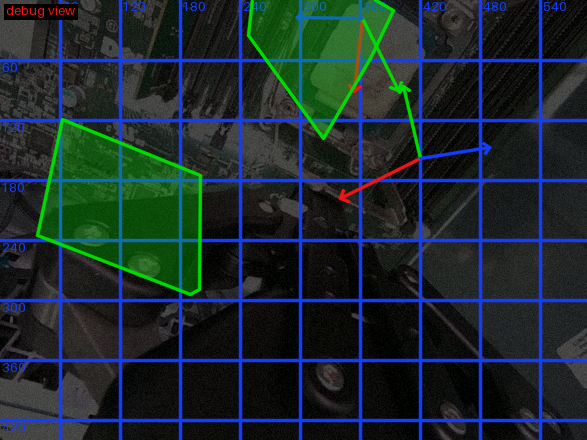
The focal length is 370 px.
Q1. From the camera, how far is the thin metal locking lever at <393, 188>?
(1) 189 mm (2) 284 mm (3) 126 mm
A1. 1

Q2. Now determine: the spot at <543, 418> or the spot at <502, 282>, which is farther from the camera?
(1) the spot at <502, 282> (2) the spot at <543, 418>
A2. 1

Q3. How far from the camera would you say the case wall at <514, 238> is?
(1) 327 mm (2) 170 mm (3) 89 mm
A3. 2

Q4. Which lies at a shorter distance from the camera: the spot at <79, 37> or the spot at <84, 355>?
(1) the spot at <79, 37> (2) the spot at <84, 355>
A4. 2

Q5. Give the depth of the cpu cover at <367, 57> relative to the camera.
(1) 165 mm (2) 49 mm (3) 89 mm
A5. 1

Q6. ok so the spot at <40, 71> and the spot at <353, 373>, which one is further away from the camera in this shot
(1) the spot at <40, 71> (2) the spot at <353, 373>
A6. 1

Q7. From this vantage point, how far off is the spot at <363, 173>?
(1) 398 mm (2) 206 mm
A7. 2

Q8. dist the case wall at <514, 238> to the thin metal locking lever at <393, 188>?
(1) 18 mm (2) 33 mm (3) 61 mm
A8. 3

